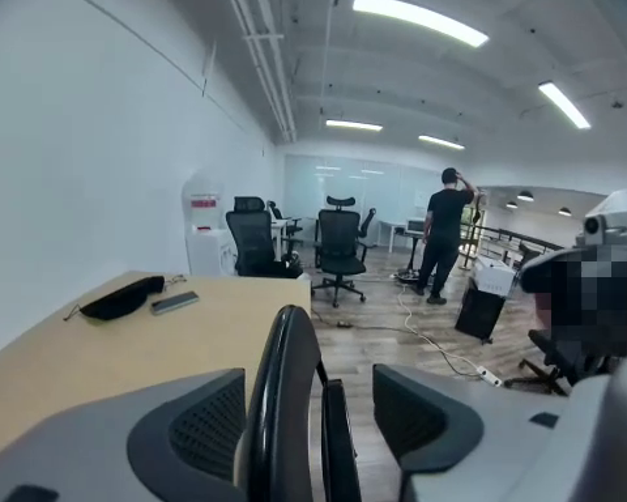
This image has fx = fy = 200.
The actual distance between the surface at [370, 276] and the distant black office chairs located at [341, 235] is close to 3.6 ft.
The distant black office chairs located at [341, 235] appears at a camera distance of 8.2 ft.
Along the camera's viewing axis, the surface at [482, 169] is 14.8 ft out.
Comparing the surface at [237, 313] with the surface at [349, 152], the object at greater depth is the surface at [349, 152].
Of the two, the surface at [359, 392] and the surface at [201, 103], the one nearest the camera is the surface at [359, 392].
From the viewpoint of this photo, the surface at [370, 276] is 10.4 ft away.
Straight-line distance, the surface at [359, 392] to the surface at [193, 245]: 5.5 ft.
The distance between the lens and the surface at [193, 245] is 4.9 ft.
